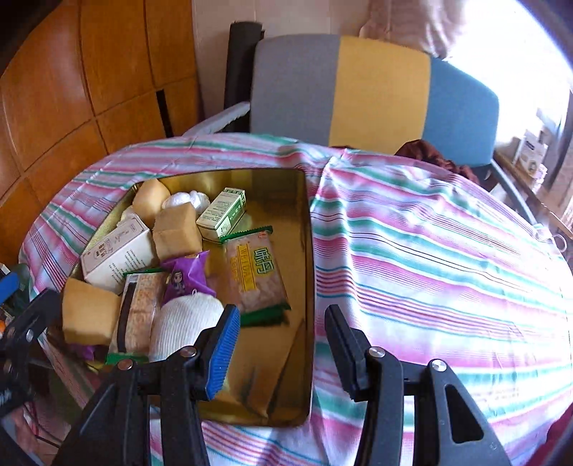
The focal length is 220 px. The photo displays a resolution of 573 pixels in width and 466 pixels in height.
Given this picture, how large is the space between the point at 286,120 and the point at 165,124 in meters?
0.67

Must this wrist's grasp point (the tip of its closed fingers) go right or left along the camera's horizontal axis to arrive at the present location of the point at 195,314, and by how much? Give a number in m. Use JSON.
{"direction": "left", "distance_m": 0.065}

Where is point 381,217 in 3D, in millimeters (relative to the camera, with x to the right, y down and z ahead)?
(138, -45, 279)

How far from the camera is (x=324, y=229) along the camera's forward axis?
26.1cm

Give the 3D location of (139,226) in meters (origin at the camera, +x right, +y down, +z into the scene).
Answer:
(-0.162, -0.027, 0.212)

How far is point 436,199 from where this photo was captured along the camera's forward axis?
296mm

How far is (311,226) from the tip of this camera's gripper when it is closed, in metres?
0.10

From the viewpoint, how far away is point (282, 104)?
0.78 m

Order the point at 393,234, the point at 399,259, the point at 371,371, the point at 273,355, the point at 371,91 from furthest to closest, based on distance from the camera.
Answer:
1. the point at 371,91
2. the point at 393,234
3. the point at 399,259
4. the point at 273,355
5. the point at 371,371

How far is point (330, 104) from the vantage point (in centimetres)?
71.5

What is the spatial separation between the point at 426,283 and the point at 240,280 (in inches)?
8.14

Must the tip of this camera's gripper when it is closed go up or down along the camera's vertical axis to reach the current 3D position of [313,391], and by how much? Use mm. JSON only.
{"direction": "down", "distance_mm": 77}

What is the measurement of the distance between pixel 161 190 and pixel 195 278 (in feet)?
0.55

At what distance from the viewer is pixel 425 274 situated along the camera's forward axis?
0.730 feet

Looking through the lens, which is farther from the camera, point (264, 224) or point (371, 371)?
point (264, 224)

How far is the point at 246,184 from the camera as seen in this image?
289mm

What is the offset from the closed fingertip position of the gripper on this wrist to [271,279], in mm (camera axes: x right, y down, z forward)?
(-10, -10, 68)

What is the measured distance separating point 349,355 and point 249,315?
123mm

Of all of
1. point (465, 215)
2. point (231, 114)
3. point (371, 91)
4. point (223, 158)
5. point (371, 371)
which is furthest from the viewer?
point (231, 114)

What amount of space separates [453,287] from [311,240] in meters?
0.20

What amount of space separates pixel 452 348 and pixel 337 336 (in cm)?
18.1

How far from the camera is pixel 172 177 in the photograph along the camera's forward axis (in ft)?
0.92

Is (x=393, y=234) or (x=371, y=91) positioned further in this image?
(x=371, y=91)

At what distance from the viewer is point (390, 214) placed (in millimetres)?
282

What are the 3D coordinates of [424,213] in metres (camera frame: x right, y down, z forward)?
(0.222, -0.057, 0.288)

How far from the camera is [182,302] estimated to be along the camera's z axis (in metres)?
0.15

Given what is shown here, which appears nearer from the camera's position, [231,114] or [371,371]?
[371,371]
